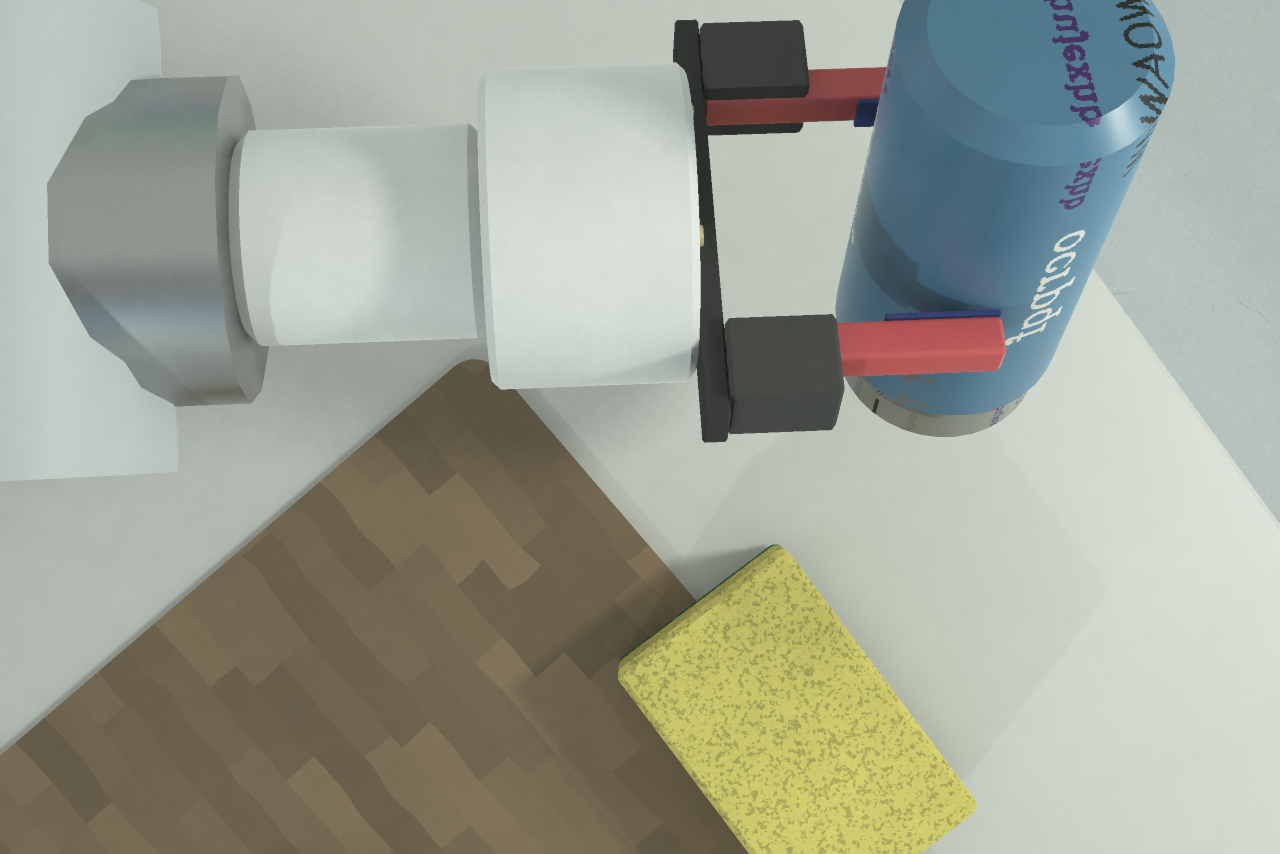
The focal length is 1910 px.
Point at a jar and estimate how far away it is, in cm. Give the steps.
Pixel: (997, 182)
Edges: (862, 179), (1107, 233)
Span in pixels = √((1107 − 862)² + (233 − 179)²) = 251 px
Physical span ≈ 5.8 cm
Distance from the camera = focal length × physical span / span in pixels = 1910 × 5.8 / 251 = 44.1 cm
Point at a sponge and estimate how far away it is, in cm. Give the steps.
Pixel: (791, 722)
Edges: (710, 800), (879, 673)
Span in pixels = √((879 − 710)² + (800 − 673)²) = 211 px
Physical span ≈ 6.6 cm
Distance from the camera = focal length × physical span / span in pixels = 1910 × 6.6 / 211 = 59.7 cm
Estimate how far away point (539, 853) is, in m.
0.625
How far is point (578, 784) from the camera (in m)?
0.625
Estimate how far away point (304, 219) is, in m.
0.438
